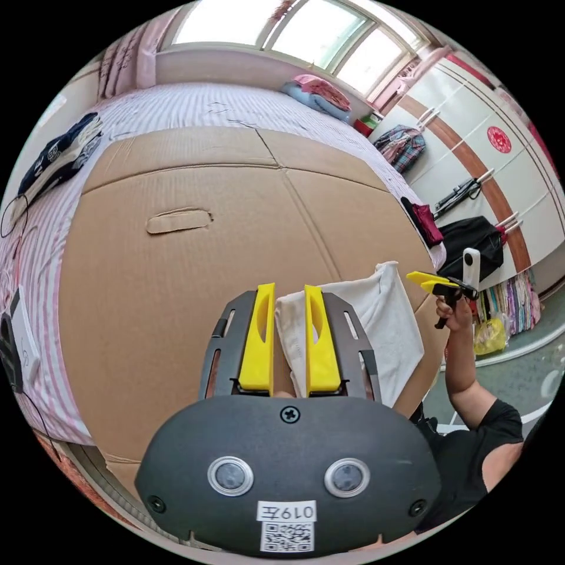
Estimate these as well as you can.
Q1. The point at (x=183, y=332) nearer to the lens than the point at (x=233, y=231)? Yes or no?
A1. yes

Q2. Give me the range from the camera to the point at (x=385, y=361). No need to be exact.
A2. 33 cm

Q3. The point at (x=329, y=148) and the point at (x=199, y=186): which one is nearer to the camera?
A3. the point at (x=199, y=186)

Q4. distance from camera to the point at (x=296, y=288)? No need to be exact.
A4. 33 cm

